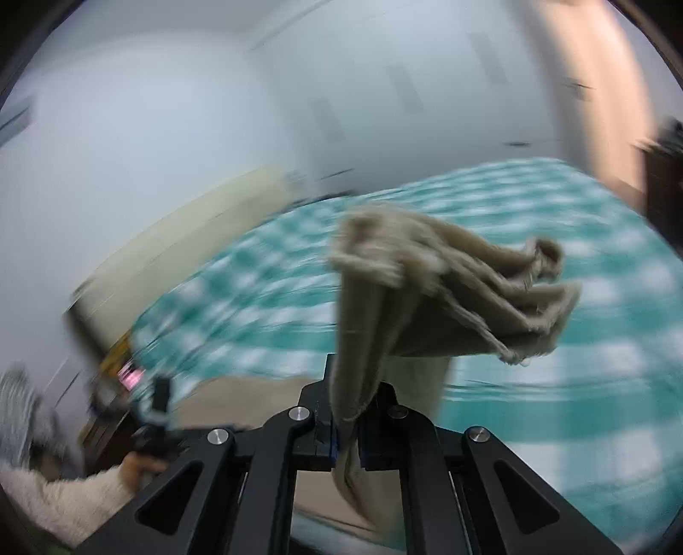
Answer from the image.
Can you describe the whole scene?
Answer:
This is a bedroom seen through a wide, tilted lens, with a bed under a teal and white checked cover and a cream headboard against a pale wall. In front, a black gripper holds a crumpled beige cloth. At the lower left, a person's hand in a light fuzzy sleeve holds a dark device.
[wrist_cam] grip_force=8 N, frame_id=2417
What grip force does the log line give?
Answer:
The grip force is 8 N.
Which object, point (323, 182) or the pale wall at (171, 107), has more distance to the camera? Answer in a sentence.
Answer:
Looking at point (323, 182) and the pale wall at (171, 107), the one further back is point (323, 182).
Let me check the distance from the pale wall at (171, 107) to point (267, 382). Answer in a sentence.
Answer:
The straight-line distance between the pale wall at (171, 107) and point (267, 382) is 75in.
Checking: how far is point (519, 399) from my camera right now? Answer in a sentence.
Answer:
The z-distance from the camera to point (519, 399) is 12in.
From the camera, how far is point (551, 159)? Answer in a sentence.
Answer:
Relative to the camera, point (551, 159) sits at a depth of 40in.
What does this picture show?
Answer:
A black gripper holds up a bunched beige cloth in front of a bed with a teal and white checked cover.
